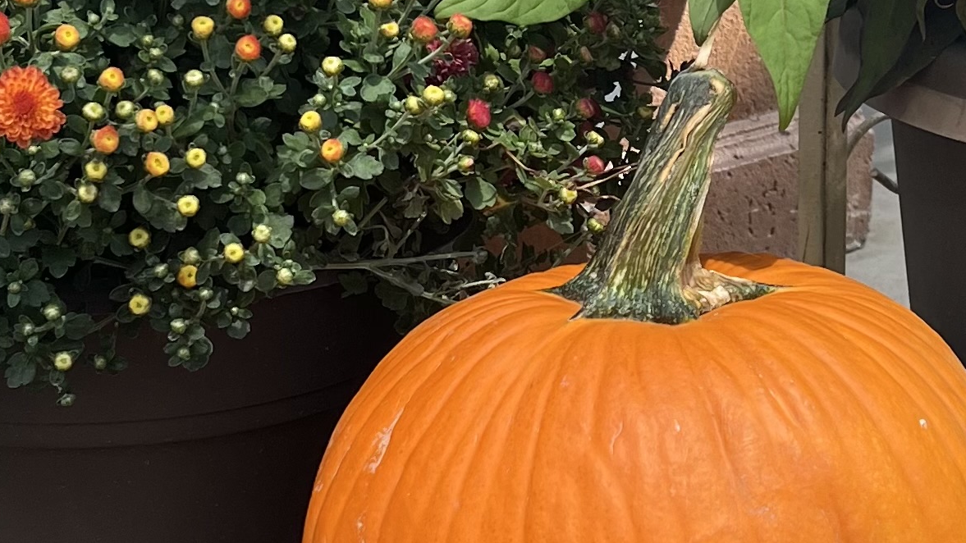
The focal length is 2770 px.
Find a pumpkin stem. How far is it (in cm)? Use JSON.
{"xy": [665, 220], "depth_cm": 119.0}
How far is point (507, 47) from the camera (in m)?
1.315
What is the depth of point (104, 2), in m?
1.200
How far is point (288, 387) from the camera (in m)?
1.345
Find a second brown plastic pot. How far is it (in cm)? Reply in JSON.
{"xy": [105, 530], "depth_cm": 133.5}
